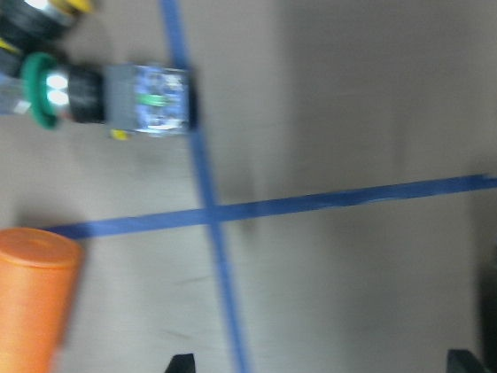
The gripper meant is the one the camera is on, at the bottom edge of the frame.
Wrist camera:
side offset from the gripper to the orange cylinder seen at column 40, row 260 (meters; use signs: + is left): 0.144
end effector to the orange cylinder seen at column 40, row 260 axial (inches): 2.4
